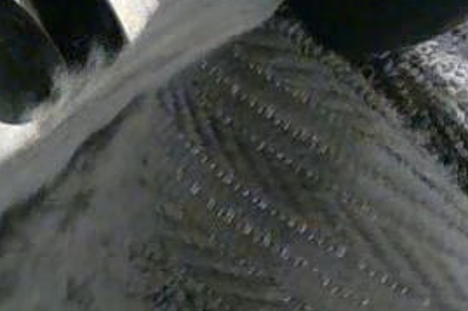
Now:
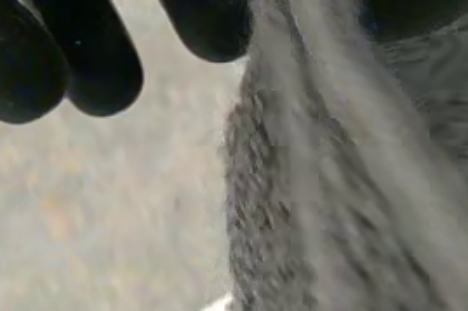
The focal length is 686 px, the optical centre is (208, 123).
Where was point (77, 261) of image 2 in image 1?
out of view
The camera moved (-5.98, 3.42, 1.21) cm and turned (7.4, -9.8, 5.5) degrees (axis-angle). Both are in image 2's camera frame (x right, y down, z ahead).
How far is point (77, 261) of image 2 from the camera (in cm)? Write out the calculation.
In image 1: out of view, so can't triangulate
Estimated depth ~ 64.0 cm
